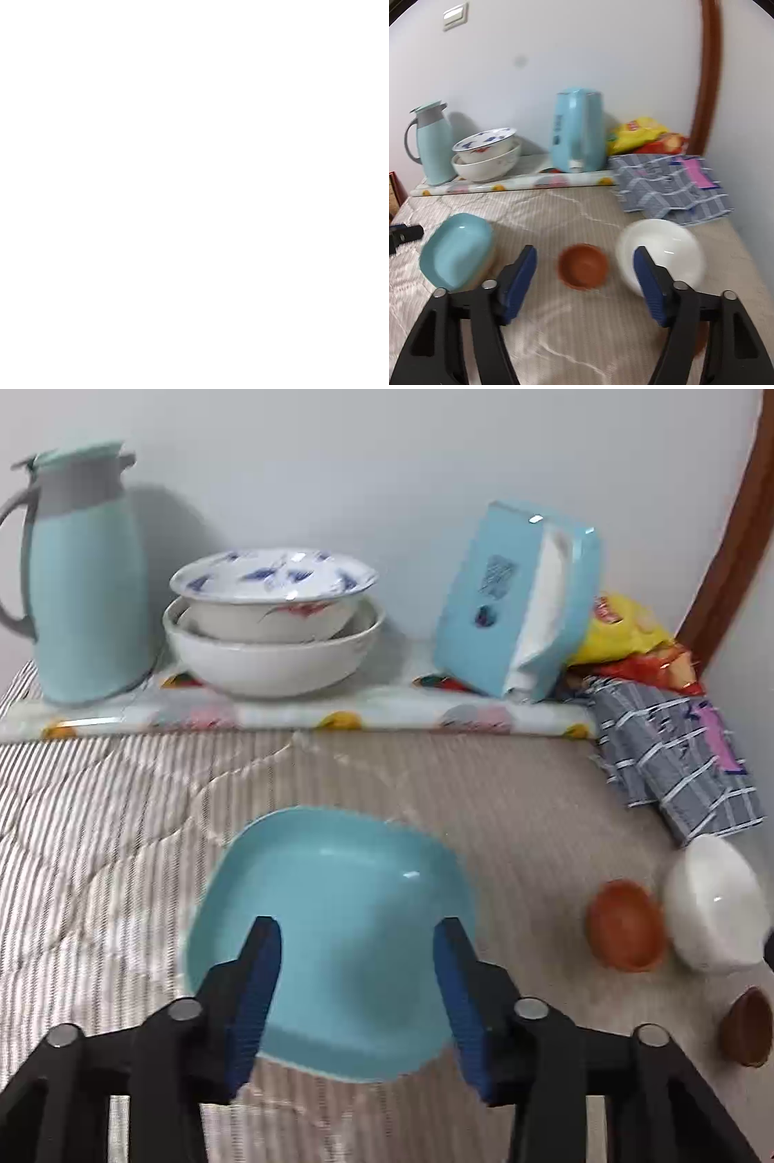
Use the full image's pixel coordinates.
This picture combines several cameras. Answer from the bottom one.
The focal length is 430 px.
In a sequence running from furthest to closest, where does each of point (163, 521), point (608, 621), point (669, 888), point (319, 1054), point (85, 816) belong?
1. point (608, 621)
2. point (163, 521)
3. point (669, 888)
4. point (85, 816)
5. point (319, 1054)

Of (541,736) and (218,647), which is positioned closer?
(218,647)

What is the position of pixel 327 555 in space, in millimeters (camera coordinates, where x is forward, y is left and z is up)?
(400, 57, 232)

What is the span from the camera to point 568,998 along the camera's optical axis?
23.4 cm

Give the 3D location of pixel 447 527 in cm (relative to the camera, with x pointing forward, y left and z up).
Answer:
(43.1, -7.3, 29.1)

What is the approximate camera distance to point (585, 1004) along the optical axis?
0.232 m

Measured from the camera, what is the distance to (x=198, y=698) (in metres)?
0.333

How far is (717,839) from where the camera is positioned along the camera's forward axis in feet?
0.953

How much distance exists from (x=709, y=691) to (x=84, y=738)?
892mm

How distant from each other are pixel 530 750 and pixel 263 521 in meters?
0.362

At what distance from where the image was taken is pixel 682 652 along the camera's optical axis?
0.447m

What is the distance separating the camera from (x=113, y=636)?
12.04 inches

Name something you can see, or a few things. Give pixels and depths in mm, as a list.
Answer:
- grey-and-white striped quilt (88, 866): 227 mm

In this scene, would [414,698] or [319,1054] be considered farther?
[414,698]

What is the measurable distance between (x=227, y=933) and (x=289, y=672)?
193mm

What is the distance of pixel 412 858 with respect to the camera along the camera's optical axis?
244 millimetres

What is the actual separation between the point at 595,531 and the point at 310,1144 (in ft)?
1.529

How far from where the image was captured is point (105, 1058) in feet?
0.173
